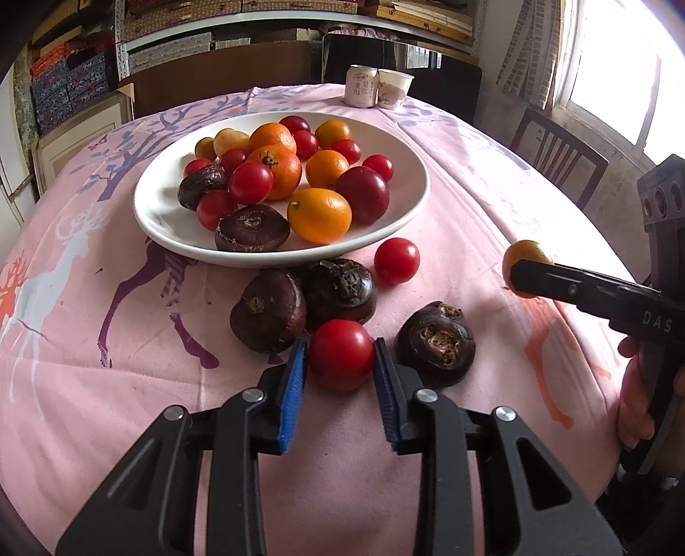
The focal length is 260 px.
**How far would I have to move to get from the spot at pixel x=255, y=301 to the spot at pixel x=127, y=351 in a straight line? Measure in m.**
0.094 m.

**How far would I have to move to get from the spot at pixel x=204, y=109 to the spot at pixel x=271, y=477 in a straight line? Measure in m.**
0.606 m.

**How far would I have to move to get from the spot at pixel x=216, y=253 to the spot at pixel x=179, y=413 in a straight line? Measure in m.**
0.085 m.

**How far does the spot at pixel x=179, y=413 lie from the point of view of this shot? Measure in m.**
0.063 m.

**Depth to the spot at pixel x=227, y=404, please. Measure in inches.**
2.7 in.

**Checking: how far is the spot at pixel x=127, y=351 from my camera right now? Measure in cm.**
11.8 cm.

